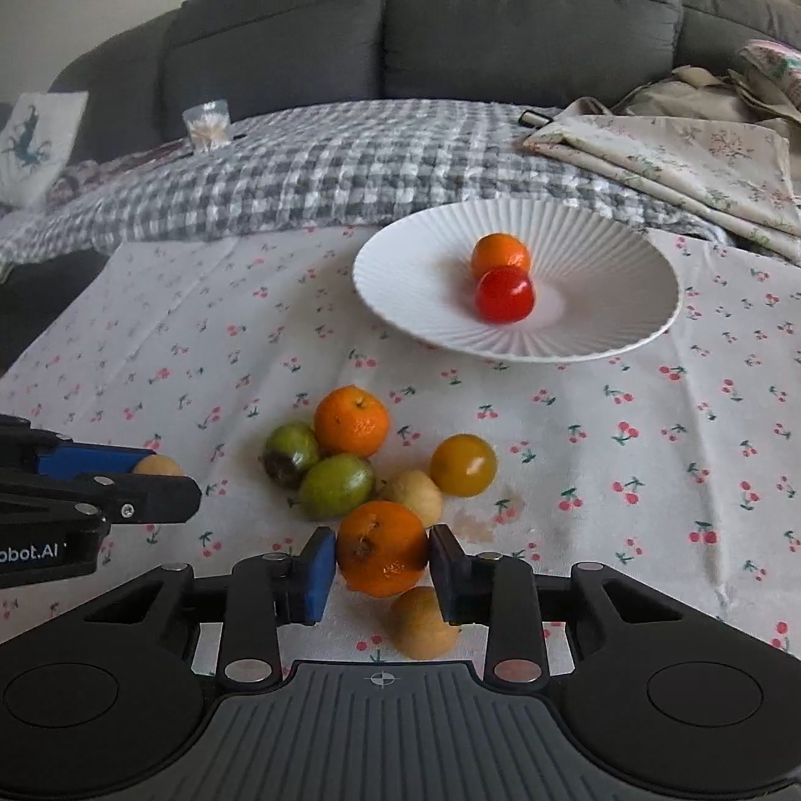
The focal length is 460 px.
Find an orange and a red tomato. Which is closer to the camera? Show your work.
Orange: at (381, 540), depth ≈ 12.9 cm
Red tomato: at (504, 293), depth ≈ 26.5 cm
Depths: 12.9 < 26.5
Answer: orange
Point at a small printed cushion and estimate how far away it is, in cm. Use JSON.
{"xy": [42, 134], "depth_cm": 81.7}
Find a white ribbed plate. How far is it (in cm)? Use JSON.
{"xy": [607, 290], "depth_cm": 27.6}
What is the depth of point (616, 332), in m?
0.232
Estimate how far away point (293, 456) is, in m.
0.213
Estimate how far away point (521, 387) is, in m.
0.251
